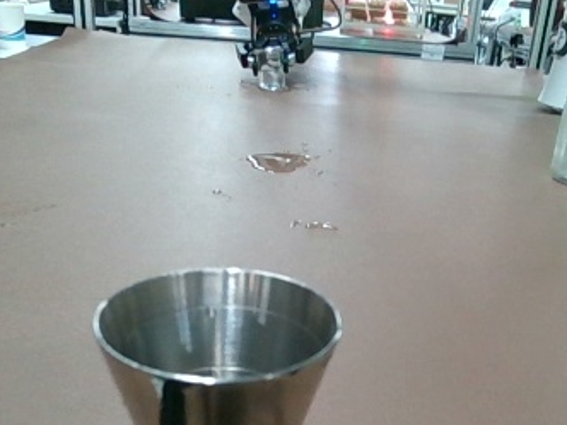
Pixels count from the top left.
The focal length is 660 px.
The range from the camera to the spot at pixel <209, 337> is 15.2 cm.
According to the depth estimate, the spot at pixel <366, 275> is 44.3 cm from the camera.
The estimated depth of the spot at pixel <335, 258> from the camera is 47.0 cm.
